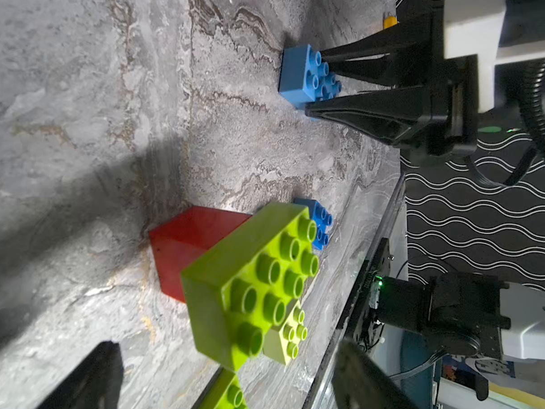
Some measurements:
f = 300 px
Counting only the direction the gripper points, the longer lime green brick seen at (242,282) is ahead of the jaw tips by 0.013 m.
